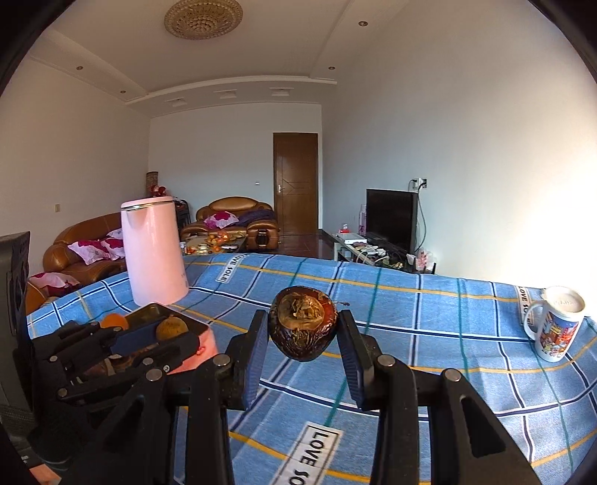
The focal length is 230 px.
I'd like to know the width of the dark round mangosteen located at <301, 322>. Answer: 0.035 m
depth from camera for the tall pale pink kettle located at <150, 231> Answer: 0.363 m
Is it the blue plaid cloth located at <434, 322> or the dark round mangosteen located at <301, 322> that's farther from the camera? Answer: the blue plaid cloth
